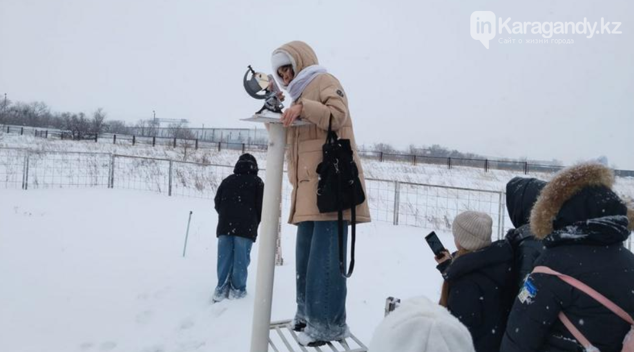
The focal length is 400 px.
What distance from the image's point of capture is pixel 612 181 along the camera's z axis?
1687 millimetres

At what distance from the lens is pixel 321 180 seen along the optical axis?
204 centimetres

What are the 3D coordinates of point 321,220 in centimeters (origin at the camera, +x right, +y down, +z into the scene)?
(2, 23, 208)

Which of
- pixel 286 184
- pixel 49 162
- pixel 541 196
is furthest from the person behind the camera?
pixel 49 162

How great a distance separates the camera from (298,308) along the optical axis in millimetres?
2342

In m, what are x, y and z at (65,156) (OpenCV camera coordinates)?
(-11.72, -0.89, 18.81)

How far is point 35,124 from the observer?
54250 millimetres

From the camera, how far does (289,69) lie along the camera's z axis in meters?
2.26

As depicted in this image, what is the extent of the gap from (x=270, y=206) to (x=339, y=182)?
0.37m

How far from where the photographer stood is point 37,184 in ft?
37.2

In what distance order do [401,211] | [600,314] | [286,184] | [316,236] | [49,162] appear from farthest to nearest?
[49,162] > [286,184] > [401,211] > [316,236] > [600,314]

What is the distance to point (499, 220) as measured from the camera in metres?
7.72

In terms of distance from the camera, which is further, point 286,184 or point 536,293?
point 286,184

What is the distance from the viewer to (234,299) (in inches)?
157

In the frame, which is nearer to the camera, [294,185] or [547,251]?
[547,251]

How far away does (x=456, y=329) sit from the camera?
920 millimetres

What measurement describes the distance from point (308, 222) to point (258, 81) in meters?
0.82

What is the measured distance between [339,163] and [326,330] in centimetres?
87

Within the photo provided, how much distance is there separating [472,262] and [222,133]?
59.7 m

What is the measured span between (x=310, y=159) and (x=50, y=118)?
69.2 m

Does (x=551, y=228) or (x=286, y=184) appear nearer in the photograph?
(x=551, y=228)

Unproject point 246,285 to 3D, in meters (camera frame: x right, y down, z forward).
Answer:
(-0.76, 1.18, 4.38)

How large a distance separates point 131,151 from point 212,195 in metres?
15.2
